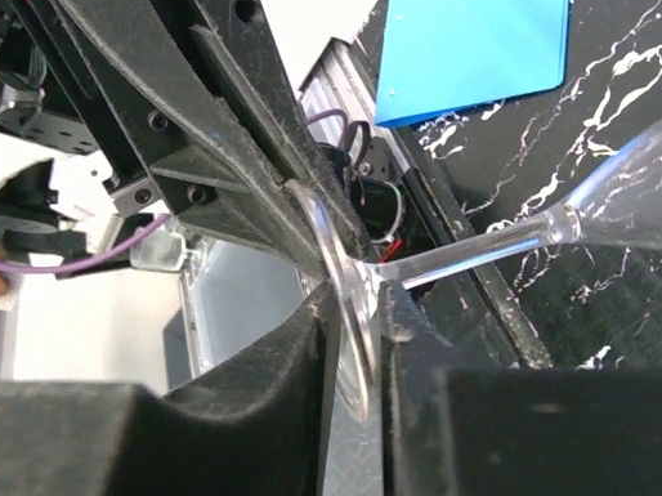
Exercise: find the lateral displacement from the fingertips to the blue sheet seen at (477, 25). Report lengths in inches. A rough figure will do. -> 4 in to the right
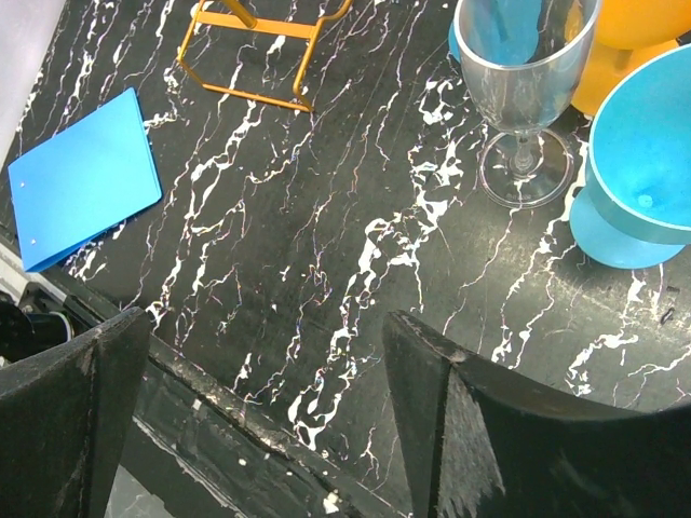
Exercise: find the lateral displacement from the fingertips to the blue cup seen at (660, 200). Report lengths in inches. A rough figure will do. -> 9 in to the right
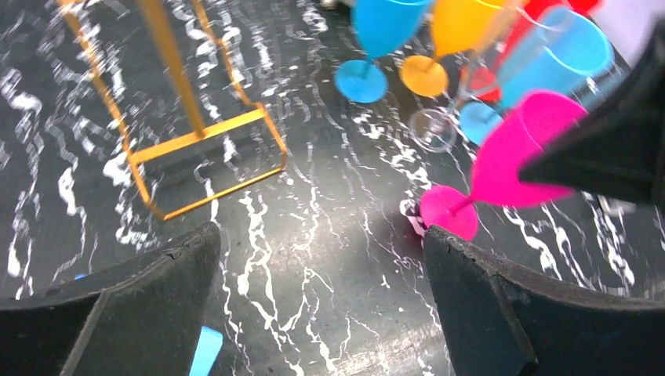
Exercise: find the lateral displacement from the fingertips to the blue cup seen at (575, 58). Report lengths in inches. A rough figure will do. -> 11 in to the right
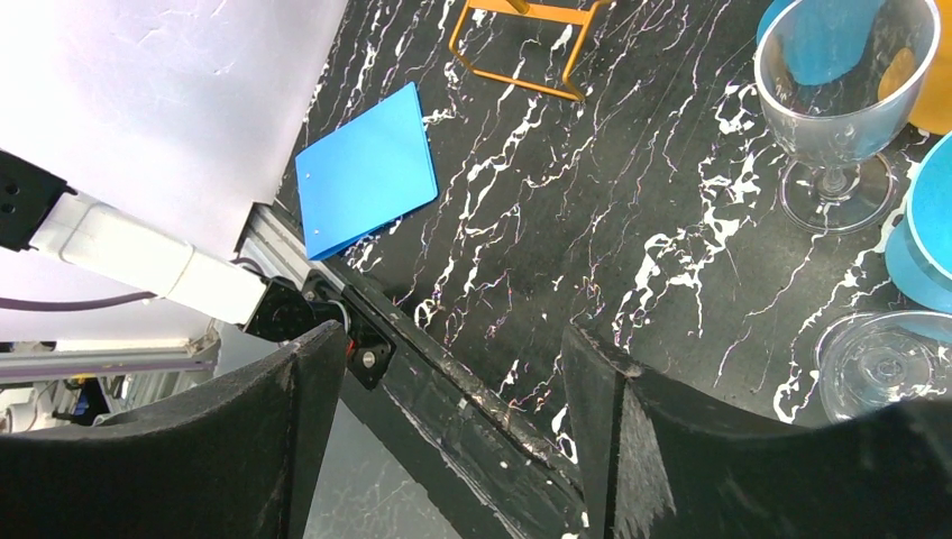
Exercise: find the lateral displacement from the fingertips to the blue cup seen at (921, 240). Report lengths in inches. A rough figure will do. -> 7 in to the right
